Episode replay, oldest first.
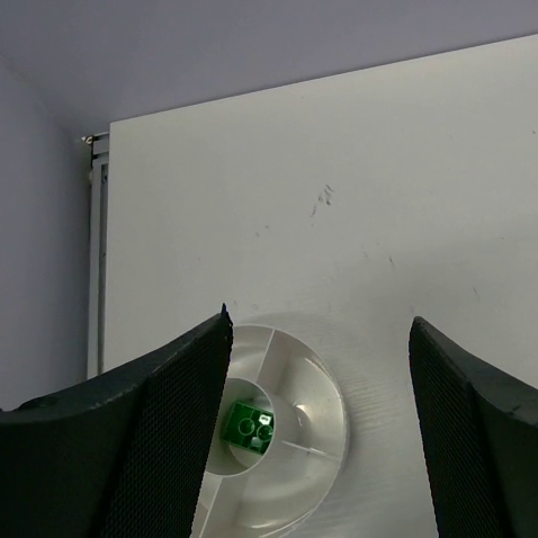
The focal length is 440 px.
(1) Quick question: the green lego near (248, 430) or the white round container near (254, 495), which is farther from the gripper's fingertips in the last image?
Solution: white round container
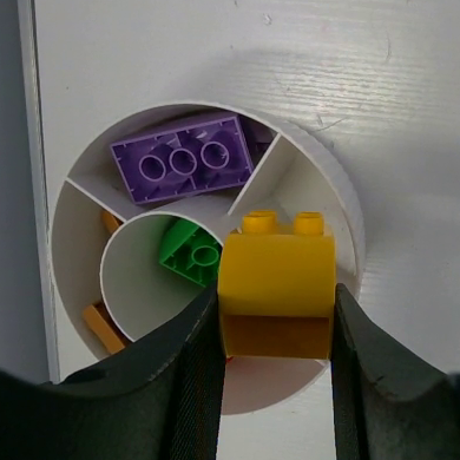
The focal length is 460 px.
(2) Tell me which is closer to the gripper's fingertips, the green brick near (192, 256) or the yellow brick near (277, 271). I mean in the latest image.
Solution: yellow brick
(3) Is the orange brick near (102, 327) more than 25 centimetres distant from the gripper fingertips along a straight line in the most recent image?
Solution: No.
